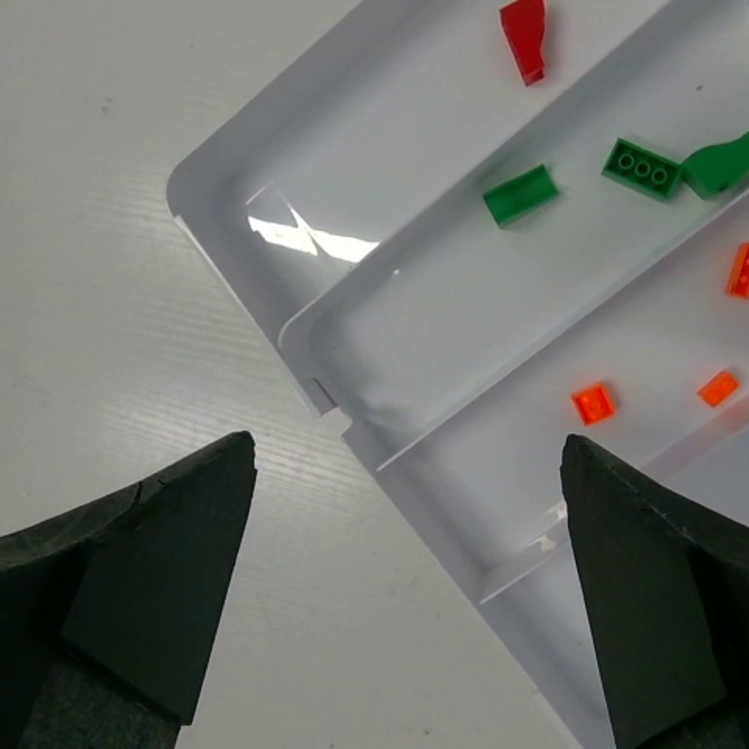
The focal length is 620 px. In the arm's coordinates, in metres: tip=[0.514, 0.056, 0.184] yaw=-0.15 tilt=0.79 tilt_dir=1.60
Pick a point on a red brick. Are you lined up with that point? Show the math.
Red brick: at (523, 38)
Where the gripper would land if it went straight down: (478, 376)
Error right in the image ≈ 0.021 m
Error up in the image ≈ 0.154 m
Image right, in the arm's axes = (cos(yaw), sin(yaw)) = (cos(-0.15), sin(-0.15)) = (0.989, -0.149)
Image up, in the arm's axes = (-sin(yaw), cos(yaw)) = (0.149, 0.989)
Move = error right × image right + error up × image up = 0.021 × (0.989, -0.149) + 0.154 × (0.149, 0.989) = (0.044, 0.149) m
Goal = tip + move = (0.514, 0.056) + (0.044, 0.149) = (0.558, 0.205) m
Length of the move = √(0.044² + 0.149²) = 0.155 m
Lined up (within 0.02 m)? 0.155 ≥ 0.02, so no
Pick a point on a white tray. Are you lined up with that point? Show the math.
White tray: at (386, 141)
Where the gripper would land if it went straight down: (478, 376)
Error right in the image ≈ -0.046 m
Error up in the image ≈ 0.116 m
Image right, in the arm's axes = (cos(yaw), sin(yaw)) = (cos(-0.15), sin(-0.15)) = (0.989, -0.149)
Image up, in the arm's axes = (-sin(yaw), cos(yaw)) = (0.149, 0.989)
Move = error right × image right + error up × image up = -0.046 × (0.989, -0.149) + 0.116 × (0.149, 0.989) = (-0.028, 0.122) m
Goal = tip + move = (0.514, 0.056) + (-0.028, 0.122) = (0.486, 0.178) m
Length of the move = √((-0.028)² + 0.122²) = 0.125 m
Lined up (within 0.02 m)? 0.125 ≥ 0.02, so no
